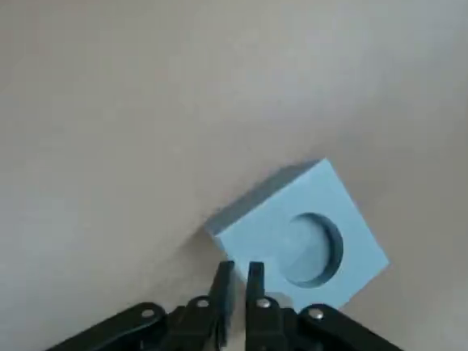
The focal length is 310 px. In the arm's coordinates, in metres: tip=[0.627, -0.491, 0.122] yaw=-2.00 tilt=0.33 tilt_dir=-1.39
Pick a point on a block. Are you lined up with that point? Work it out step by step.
Block: at (299, 222)
Spot straight below the gripper: (215, 243)
Error right in the image ≈ 0.051 m
Error up in the image ≈ 0.021 m
Image right, in the arm's axes = (cos(yaw), sin(yaw)) = (cos(-2.00), sin(-2.00)) = (-0.416, -0.909)
Image up, in the arm's axes = (-sin(yaw), cos(yaw)) = (0.909, -0.416)
Move = error right * image right + error up * image up = 0.051 * (-0.416, -0.909) + 0.021 * (0.909, -0.416) = (-0.002, -0.055) m
Goal = tip + move = (0.627, -0.491) + (-0.002, -0.055) = (0.625, -0.546) m
Distance to move = sqrt((-0.002)^2 + (-0.055)^2) = 0.055 m
Lined up (within 0.02 m)? 0.055 >= 0.02, so no
